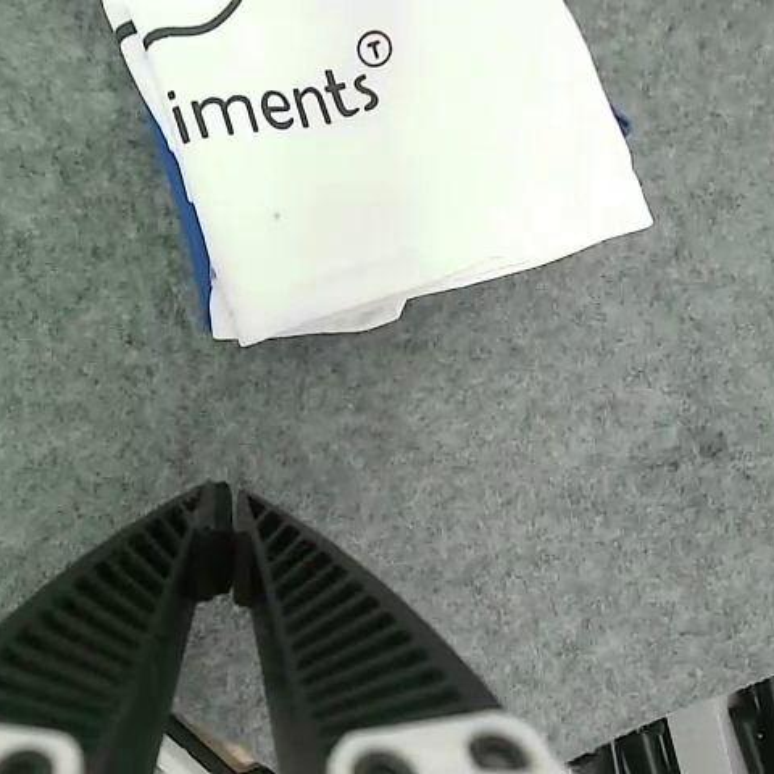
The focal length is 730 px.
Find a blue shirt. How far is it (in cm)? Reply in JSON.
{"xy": [181, 200], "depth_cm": 25.1}
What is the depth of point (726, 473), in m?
0.30
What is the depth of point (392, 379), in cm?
27.7
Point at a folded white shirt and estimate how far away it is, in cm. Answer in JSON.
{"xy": [394, 162], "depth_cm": 24.3}
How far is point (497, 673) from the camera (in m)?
0.28
